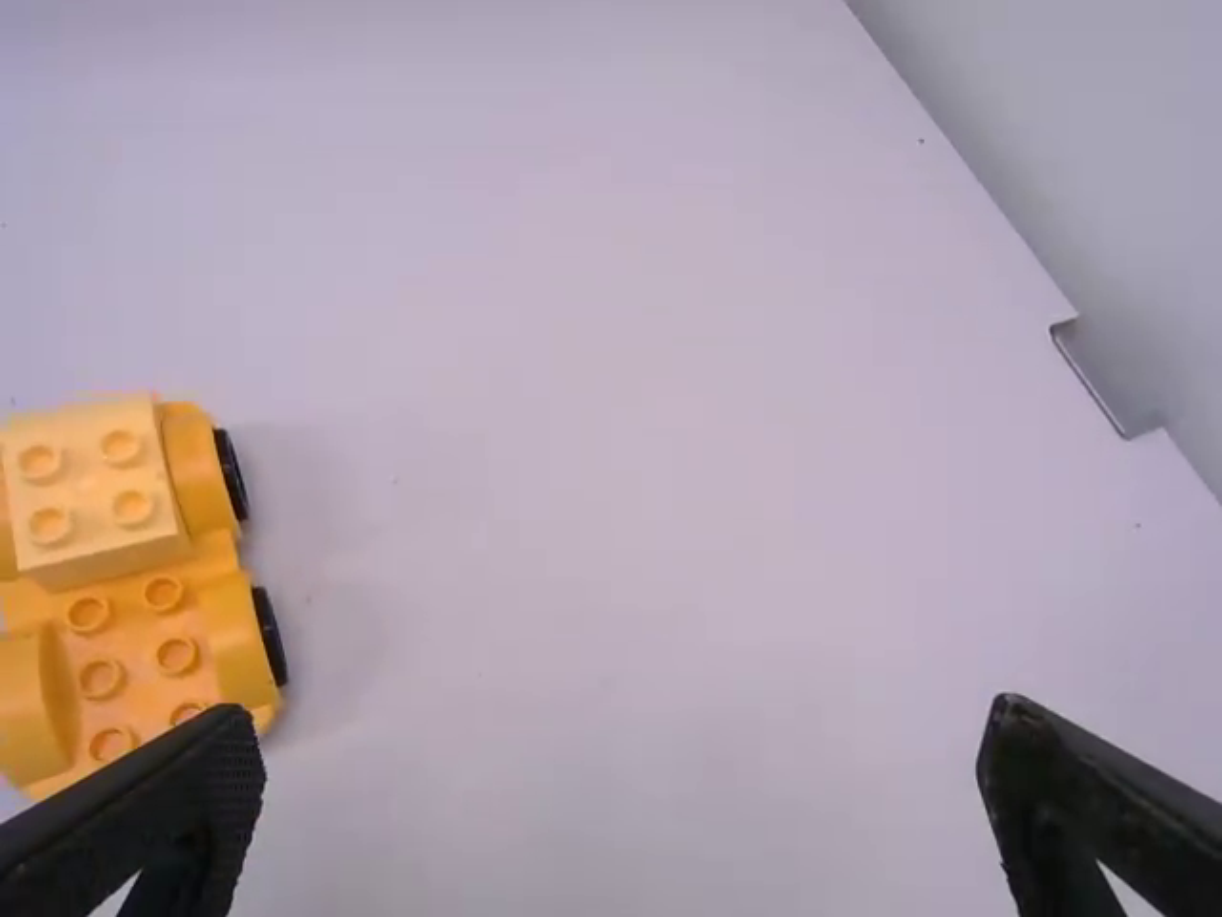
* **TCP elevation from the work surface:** 0.127 m
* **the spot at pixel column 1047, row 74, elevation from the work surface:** 0.045 m
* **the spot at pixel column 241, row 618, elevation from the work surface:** 0.030 m
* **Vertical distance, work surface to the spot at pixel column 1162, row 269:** 0.030 m
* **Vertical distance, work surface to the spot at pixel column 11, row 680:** 0.030 m
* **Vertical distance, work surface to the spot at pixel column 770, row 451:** 0.000 m
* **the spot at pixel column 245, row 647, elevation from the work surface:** 0.029 m
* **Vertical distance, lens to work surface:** 0.223 m
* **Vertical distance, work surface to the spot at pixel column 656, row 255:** 0.000 m
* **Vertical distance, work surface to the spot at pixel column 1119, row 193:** 0.036 m
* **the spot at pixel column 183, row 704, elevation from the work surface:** 0.023 m
